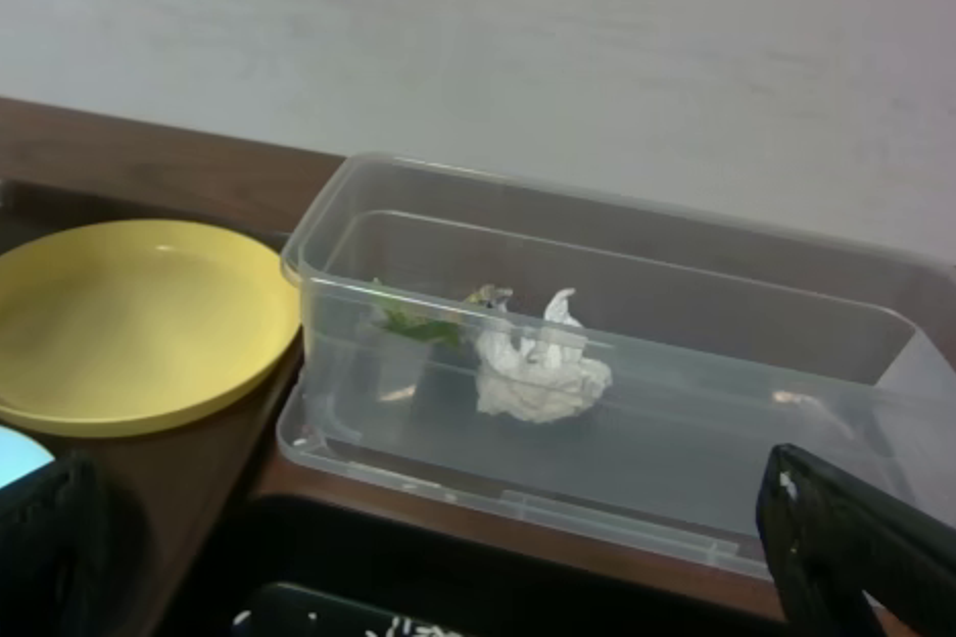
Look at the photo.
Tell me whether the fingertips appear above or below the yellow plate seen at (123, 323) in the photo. below
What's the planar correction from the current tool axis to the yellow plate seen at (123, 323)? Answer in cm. 16.9 cm to the left, 11.3 cm down
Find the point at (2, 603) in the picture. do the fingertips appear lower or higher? higher
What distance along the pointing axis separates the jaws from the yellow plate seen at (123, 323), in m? ~0.253 m
